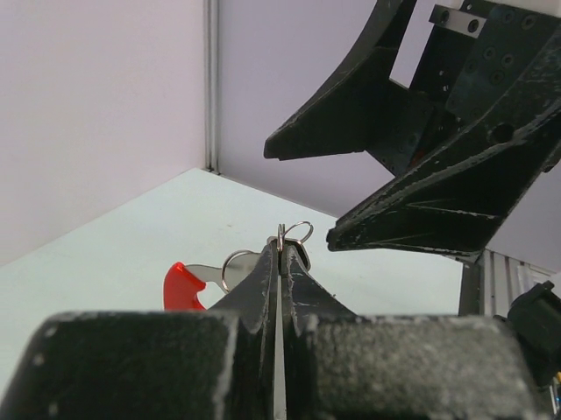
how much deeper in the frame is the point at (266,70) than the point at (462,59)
about 24.8 in
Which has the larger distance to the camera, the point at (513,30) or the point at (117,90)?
the point at (117,90)
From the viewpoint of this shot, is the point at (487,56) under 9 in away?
yes
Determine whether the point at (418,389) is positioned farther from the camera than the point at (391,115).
no
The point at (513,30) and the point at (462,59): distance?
about 1.3 in
